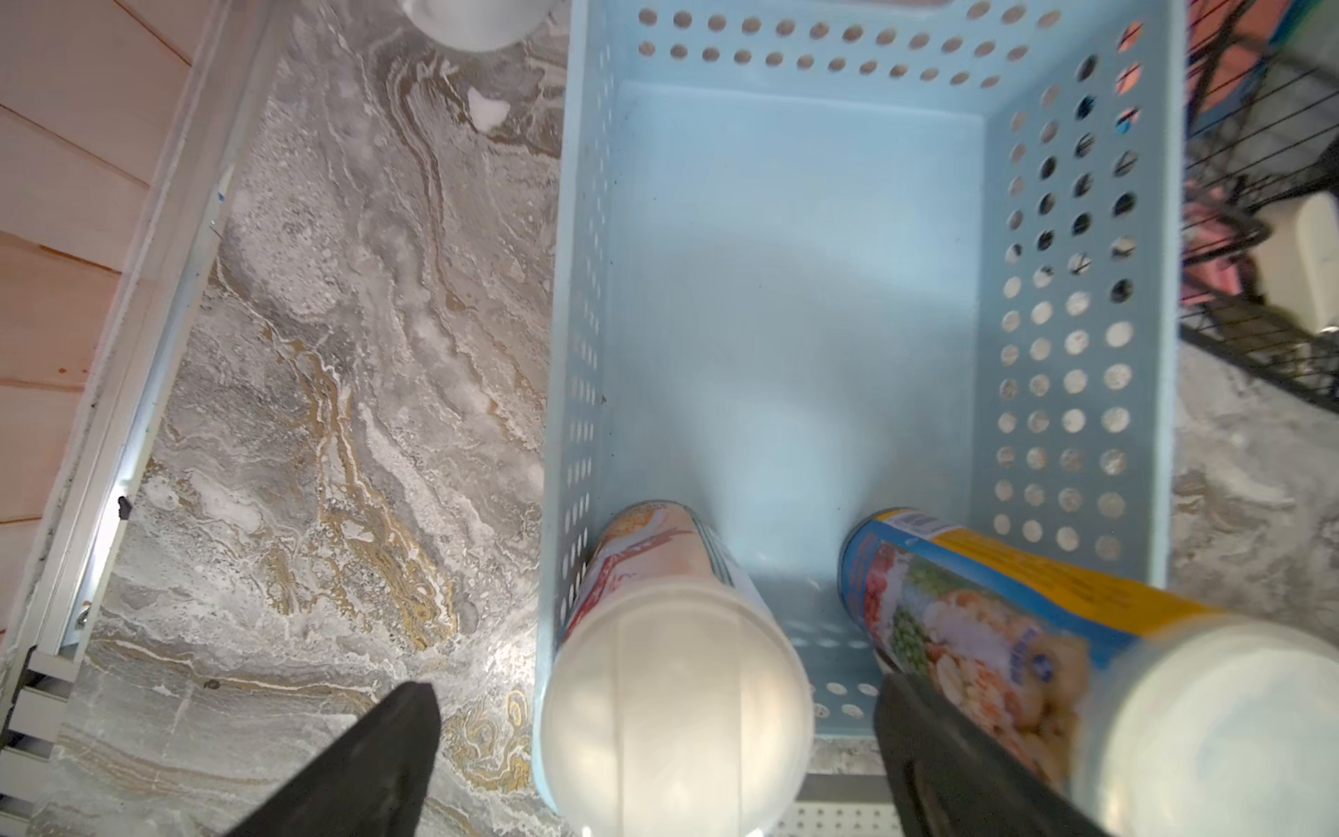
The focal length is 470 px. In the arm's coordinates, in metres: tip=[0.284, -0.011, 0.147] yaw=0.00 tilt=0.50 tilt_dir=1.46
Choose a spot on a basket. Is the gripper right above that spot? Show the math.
Basket: pixel (867, 283)
Going straight down, the gripper lands at: (654, 663)
Offset right in the image ≈ 0.115 m
Offset up in the image ≈ 0.122 m
Image right, in the arm's axes = (cos(yaw), sin(yaw)) = (cos(0.00), sin(0.00)) = (1.000, 0.000)
Image up, in the arm's axes = (-sin(yaw), cos(yaw)) = (0.000, 1.000)
Move = offset right × image right + offset up × image up = 0.115 × (1.000, 0.000) + 0.122 × (0.000, 1.000) = (0.115, 0.122) m
Target = tip + move = (0.284, -0.011) + (0.115, 0.122) = (0.399, 0.111) m
Distance to move = √(0.115² + 0.122²) = 0.168 m
Lined up (within 0.02 m)? 0.168 ≥ 0.02, so no
